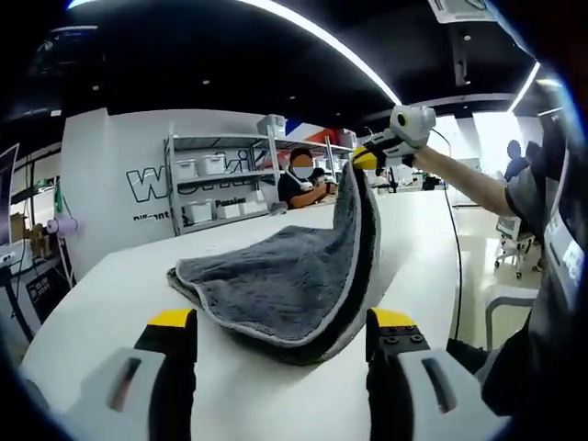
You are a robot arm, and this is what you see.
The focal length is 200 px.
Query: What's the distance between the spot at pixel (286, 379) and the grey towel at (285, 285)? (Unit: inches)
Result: 4.9in
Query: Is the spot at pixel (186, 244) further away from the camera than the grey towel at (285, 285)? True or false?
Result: true
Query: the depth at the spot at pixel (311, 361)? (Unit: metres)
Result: Its depth is about 0.118m.
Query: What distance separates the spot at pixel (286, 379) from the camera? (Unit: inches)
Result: I'd say 4.1in.
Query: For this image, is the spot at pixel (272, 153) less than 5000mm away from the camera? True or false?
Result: true
